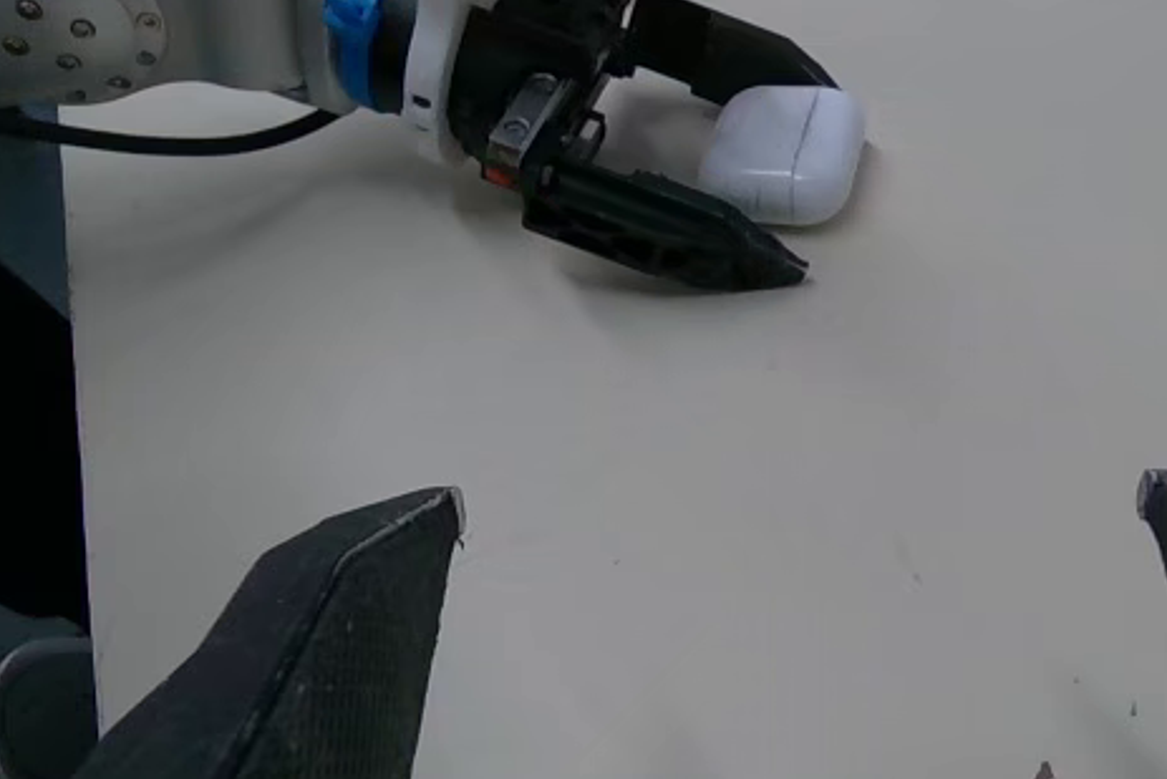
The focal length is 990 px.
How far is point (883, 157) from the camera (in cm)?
30.7
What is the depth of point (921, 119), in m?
0.32
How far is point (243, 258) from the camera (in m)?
0.31
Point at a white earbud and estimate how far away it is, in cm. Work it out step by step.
Pixel: (785, 152)
Endpoints: (717, 134), (856, 171)
Span in pixels = √((856 − 717)² + (171 − 134)²) = 144 px
Real span ≈ 4.1 cm
Distance = focal length × real span / span in pixels = 990 × 4.1 / 144 = 28.2 cm
